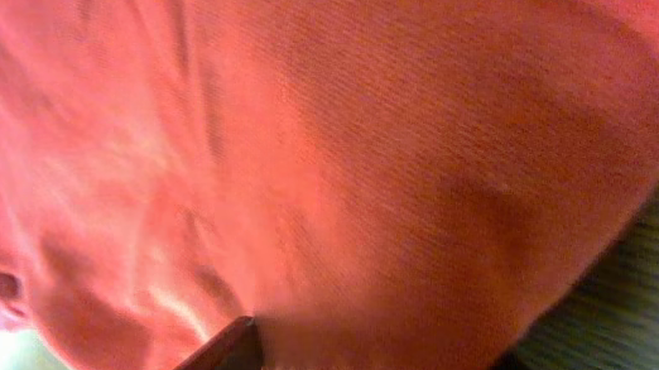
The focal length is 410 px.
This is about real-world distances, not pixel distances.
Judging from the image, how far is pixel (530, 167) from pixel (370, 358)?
~5 centimeters

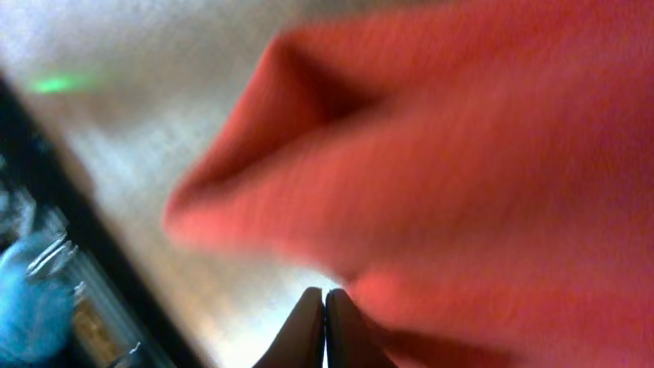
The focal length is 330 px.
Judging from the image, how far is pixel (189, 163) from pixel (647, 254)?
~17 centimeters

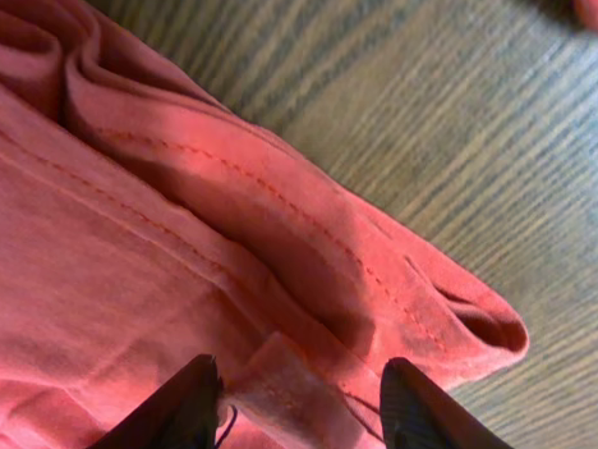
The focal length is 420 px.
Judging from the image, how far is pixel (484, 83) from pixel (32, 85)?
~8 centimeters

